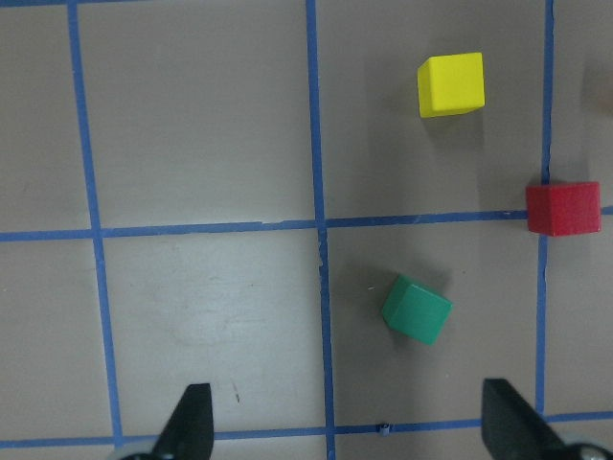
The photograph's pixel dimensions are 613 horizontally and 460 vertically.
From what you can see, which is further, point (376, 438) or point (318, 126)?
point (376, 438)

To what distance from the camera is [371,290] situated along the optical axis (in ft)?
1.612

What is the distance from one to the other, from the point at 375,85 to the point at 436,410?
370 millimetres

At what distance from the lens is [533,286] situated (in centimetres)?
49.5

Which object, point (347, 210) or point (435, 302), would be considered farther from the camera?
point (347, 210)

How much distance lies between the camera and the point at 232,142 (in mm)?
471

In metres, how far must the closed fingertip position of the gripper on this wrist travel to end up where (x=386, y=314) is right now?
0.315

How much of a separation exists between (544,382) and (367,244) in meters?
0.262

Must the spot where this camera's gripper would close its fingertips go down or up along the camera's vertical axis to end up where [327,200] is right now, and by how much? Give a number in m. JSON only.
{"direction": "up", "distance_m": 0.089}

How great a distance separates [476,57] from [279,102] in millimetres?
198

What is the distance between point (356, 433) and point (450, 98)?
14.93 inches

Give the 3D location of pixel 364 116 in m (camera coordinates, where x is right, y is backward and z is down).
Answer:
(0.057, -0.470, -0.120)

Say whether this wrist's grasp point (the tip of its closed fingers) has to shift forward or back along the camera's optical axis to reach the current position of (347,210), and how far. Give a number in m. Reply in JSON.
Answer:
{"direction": "forward", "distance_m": 0.320}

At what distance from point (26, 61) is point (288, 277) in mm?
355

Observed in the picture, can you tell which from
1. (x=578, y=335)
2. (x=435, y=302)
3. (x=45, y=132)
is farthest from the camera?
(x=578, y=335)

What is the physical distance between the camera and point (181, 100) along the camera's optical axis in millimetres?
465

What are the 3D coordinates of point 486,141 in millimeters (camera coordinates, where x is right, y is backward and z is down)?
(188, -476, -94)

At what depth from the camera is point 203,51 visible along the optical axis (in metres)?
0.460

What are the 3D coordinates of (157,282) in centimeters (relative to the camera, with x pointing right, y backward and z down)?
(-16.8, -48.5, 5.8)

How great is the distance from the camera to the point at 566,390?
509 millimetres

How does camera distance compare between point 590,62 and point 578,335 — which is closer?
point 590,62

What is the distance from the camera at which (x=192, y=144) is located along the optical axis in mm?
470

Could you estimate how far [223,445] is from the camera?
508mm

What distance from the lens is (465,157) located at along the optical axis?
47.7cm

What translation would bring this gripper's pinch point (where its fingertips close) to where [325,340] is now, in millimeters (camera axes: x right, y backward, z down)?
(4, -336, 66)

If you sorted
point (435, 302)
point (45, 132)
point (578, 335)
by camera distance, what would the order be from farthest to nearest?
point (578, 335) → point (45, 132) → point (435, 302)

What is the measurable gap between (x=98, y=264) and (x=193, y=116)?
0.627 feet
